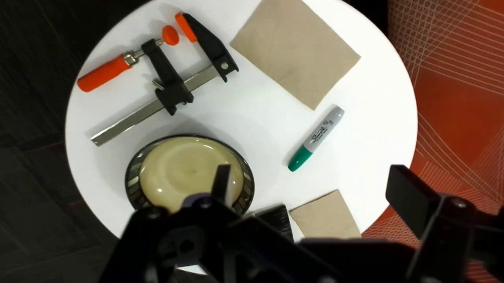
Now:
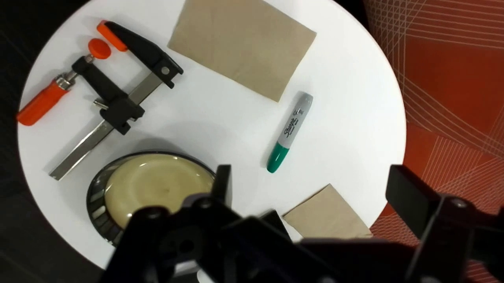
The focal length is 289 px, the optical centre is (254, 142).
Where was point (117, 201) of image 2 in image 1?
[149, 174]
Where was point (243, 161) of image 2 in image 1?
[269, 156]
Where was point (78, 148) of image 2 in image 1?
[125, 120]
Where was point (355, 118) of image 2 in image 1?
[374, 136]
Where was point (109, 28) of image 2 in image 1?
[185, 19]
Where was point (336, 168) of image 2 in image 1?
[346, 176]
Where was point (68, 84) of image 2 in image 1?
[134, 61]
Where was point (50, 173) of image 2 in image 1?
[92, 138]
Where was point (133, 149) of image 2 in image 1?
[174, 129]
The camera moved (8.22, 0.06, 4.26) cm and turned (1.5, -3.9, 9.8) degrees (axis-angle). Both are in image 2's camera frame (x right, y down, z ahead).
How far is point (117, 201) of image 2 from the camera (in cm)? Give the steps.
Same point in image 1: (149, 174)
Lens distortion: small
Corrected for the turn = (149, 174) rotated by (-1.5, 3.9, -9.8) degrees = (178, 196)
Disparity in x = 178 - 117 = 61 px
Pixels from centre = 178 - 254 = -76 px
Depth = (focal length * move right - pixels from centre * move ahead) / disparity = (289 * 8.22 - (-76) * 4.26) / 61 = (2375.58 - (-323.76)) / 61 = 2699.34 / 61 = 44.3 cm
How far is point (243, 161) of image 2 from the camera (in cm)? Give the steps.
Same point in image 1: (269, 156)
Lens distortion: small
Corrected for the turn = (269, 156) rotated by (-1.5, 3.9, -9.8) degrees = (292, 159)
Disparity in x = 292 - 243 = 49 px
Pixels from centre = 292 - 254 = 38 px
Depth = (focal length * move right - pixels from centre * move ahead) / disparity = (289 * 8.22 - 38 * 4.26) / 49 = (2375.58 - 161.88) / 49 = 2213.7 / 49 = 45.2 cm
